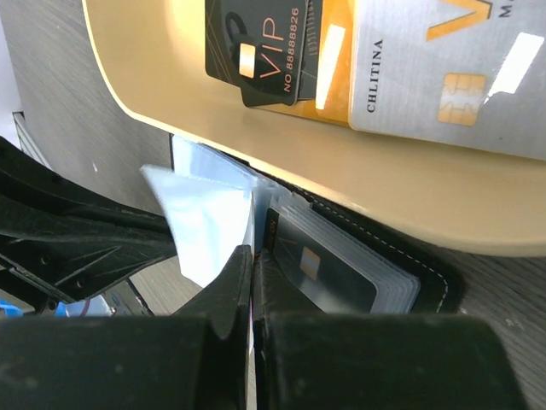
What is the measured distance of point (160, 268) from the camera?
0.972ft

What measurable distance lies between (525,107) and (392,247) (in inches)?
2.12

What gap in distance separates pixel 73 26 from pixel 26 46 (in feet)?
0.668

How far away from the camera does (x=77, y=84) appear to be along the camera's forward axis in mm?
323

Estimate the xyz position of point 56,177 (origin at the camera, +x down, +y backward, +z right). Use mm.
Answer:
(-17, -218, -131)

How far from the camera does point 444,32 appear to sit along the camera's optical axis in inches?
3.15

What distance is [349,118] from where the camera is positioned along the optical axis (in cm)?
10.5

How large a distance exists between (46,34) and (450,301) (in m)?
0.414

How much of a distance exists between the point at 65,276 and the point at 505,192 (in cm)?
23.0

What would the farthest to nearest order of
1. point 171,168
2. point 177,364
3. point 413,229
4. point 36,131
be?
point 36,131 > point 171,168 > point 413,229 > point 177,364

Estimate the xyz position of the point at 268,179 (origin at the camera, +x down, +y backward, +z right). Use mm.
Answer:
(-10, -155, -2)

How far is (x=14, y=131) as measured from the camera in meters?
0.660

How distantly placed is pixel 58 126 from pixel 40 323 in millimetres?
465

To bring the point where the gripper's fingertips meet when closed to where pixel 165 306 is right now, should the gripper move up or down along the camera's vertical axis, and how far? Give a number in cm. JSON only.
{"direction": "down", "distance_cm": 6.9}

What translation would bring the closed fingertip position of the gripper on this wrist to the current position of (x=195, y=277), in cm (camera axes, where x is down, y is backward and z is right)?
(2.4, -7.5, -3.9)

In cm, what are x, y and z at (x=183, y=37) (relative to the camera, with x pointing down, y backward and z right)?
(-7.4, -16.2, -3.9)

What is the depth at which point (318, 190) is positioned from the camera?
8.0cm

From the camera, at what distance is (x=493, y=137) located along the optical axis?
3.16 inches

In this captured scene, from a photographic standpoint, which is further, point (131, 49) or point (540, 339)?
point (131, 49)

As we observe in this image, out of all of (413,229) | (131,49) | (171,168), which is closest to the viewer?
(413,229)

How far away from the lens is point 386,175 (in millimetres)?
82

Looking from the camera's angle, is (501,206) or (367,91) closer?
(501,206)

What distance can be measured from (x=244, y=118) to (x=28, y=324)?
0.107 meters

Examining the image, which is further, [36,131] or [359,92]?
[36,131]

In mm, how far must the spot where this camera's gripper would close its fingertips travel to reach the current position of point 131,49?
101

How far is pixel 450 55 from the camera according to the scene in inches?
3.17

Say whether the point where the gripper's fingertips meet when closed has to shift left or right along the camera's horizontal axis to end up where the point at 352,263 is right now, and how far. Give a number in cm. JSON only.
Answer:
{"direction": "right", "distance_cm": 3.4}
